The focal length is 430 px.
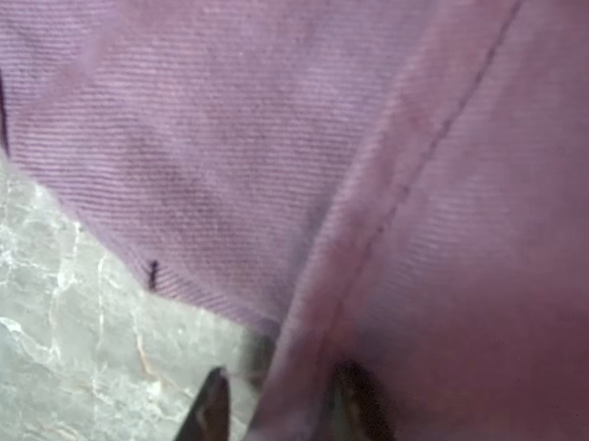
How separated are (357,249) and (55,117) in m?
0.071

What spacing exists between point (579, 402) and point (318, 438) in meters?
0.053

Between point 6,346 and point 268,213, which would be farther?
point 6,346

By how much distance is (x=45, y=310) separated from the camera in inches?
4.67

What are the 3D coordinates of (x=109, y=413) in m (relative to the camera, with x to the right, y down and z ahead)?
(-0.049, 0.047, 0.122)

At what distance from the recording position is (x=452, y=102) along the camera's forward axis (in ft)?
0.252

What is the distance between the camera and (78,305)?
0.116 metres

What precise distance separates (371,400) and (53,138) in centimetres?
8.5

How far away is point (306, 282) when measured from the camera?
0.088 m

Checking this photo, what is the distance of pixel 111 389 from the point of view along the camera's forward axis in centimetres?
12.0

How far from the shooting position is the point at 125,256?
103 mm

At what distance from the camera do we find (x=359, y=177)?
81mm

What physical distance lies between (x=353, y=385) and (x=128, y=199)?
5.8 cm

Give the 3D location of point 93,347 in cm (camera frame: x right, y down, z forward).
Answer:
(-5.3, 3.0, 11.8)

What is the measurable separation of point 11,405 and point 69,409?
0.74 inches

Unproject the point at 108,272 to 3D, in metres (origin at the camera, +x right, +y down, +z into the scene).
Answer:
(-0.048, 0.012, 0.112)

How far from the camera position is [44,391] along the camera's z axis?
0.410 feet

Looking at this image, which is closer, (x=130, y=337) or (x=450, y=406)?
(x=450, y=406)

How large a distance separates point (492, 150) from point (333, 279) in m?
0.037

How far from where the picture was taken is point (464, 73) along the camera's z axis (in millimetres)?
75

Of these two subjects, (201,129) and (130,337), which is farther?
(130,337)
